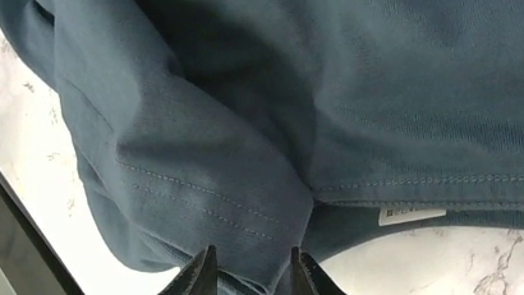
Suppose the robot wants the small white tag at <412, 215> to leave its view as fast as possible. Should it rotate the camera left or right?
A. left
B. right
A.
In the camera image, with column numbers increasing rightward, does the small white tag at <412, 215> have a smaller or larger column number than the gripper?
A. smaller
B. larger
B.
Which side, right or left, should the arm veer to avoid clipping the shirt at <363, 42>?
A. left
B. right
A.
